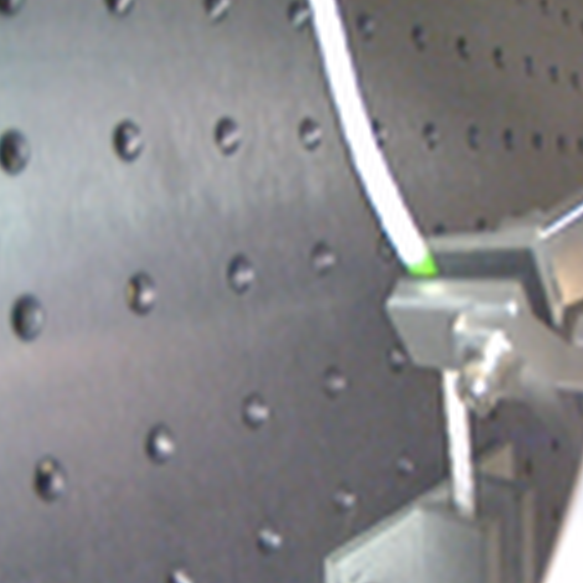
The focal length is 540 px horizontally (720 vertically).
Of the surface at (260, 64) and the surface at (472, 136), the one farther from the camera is the surface at (472, 136).
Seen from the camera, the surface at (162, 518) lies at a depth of 4.5 in.
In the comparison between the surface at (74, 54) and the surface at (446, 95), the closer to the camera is the surface at (74, 54).
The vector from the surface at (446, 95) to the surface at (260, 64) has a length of 3.0 in.
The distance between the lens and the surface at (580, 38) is 9.8 in.
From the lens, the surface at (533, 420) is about 8.1 in away.
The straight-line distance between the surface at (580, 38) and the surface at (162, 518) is 10.4 in.
